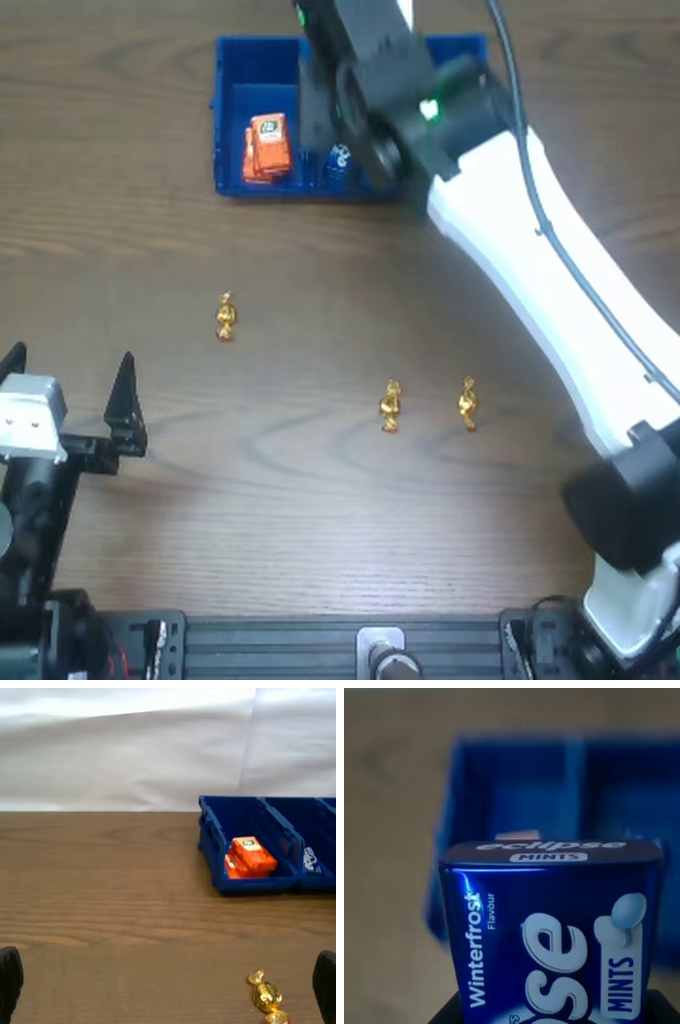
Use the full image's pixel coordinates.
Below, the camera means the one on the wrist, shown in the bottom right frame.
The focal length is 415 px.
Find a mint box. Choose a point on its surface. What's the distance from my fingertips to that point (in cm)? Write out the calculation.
Where the fingertips would meet: pixel (568, 992), depth ≈ 9.9 cm
Mint box: pixel (551, 951), depth ≈ 6.8 cm
Ahead = object depth - fingertip depth = 6.8 - 9.9 = -3.1 cm
Right of the fingertips ≈ -0.3 cm
Down from the fingertips ≈ -1.6 cm
Distance = √(ahead² + right² + down²) = √((-3.1)² + (-0.3)² + (-1.6)²) = 3.5 cm
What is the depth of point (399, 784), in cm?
42.2
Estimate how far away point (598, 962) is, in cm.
6.8
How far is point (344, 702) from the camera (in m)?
0.462
